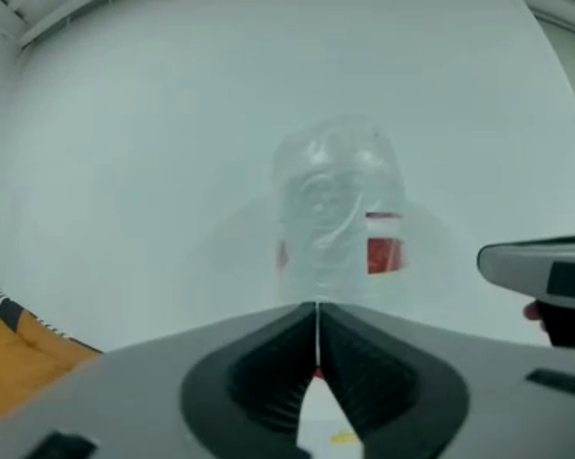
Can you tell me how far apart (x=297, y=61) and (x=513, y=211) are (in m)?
0.922

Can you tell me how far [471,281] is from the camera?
22.07 inches

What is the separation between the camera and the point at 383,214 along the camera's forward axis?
378 mm

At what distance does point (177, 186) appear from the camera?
2.548ft

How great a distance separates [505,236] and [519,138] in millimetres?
379

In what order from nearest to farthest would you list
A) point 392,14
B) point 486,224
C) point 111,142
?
point 486,224 → point 392,14 → point 111,142

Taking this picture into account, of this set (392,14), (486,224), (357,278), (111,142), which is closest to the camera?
(357,278)

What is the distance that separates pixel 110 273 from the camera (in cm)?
80.5

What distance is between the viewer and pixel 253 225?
28.20 inches

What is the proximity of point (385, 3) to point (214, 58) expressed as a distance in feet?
2.590

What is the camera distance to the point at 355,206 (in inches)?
14.44

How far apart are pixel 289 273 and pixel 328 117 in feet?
1.758

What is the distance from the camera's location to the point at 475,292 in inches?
21.82

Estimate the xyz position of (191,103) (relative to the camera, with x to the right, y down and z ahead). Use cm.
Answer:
(-38.1, -46.4, 79.8)

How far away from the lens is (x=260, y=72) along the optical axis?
75.4 centimetres

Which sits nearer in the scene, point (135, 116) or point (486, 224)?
point (486, 224)

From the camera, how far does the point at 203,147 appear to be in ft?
2.521

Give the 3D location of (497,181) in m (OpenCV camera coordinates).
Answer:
(0.669, -0.131, 0.565)

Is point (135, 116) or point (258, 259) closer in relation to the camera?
point (258, 259)

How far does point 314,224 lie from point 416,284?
414mm

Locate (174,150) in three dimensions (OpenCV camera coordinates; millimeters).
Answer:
(-416, -272, 792)

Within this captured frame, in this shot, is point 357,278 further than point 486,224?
No

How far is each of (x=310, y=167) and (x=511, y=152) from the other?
2.484 feet
